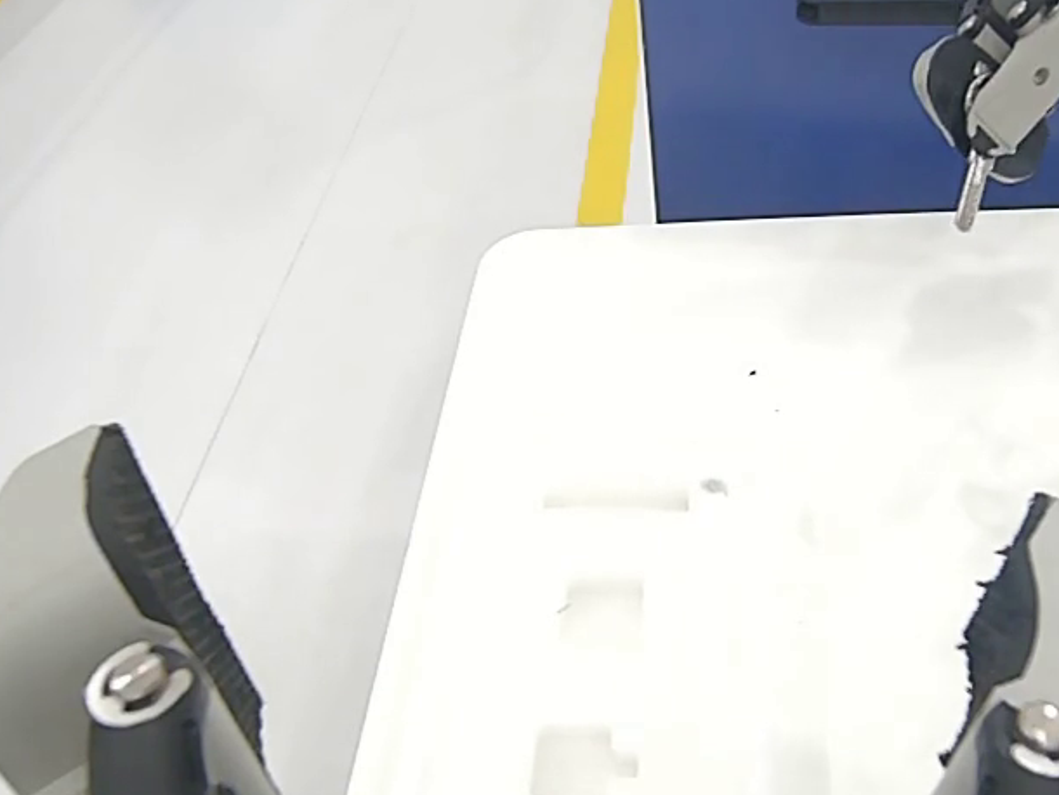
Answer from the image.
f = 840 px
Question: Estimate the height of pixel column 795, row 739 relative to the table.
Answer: roughly 0.0 cm

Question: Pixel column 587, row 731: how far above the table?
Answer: roughly 2.6 cm

